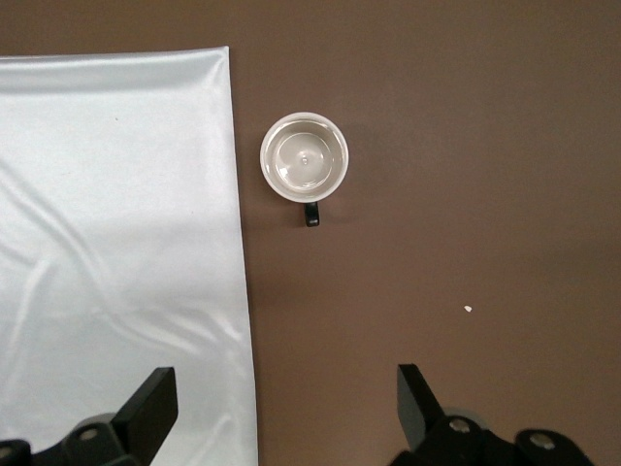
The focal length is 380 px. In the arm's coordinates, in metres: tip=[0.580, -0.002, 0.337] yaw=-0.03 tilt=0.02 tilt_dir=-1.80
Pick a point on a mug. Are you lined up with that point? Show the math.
Mug: at (304, 156)
Spot straight below the gripper: (303, 246)
Offset right in the picture: about 0.003 m
Offset up in the picture: about 0.115 m
Picture right, in the arm's axes = (cos(yaw), sin(yaw)) = (cos(-0.03), sin(-0.03)) = (1.000, -0.030)
Picture up, in the arm's axes = (-sin(yaw), cos(yaw)) = (0.030, 1.000)
Move = offset right * picture right + offset up * picture up = 0.003 * (1.000, -0.030) + 0.115 * (0.030, 1.000) = (0.006, 0.115) m
Goal = tip + move = (0.580, -0.002) + (0.006, 0.115) = (0.586, 0.113) m
Distance to move = sqrt(0.006^2 + 0.115^2) = 0.115 m
Lined up (within 0.02 m)? 0.115 >= 0.02, so no
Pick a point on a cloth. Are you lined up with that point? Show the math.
Cloth: at (116, 252)
Spot straight below the gripper: (303, 246)
Offset right in the picture: about -0.245 m
Offset up in the picture: about -0.005 m
Picture right, in the arm's axes = (cos(yaw), sin(yaw)) = (cos(-0.03), sin(-0.03)) = (1.000, -0.030)
Picture up, in the arm's axes = (-sin(yaw), cos(yaw)) = (0.030, 1.000)
Move = offset right * picture right + offset up * picture up = -0.245 * (1.000, -0.030) + (-0.005) * (0.030, 1.000) = (-0.245, 0.002) m
Goal = tip + move = (0.580, -0.002) + (-0.245, 0.002) = (0.335, 0.000) m
Distance to move = sqrt((-0.245)^2 + 0.002^2) = 0.245 m
Lined up (within 0.02 m)? 0.245 >= 0.02, so no
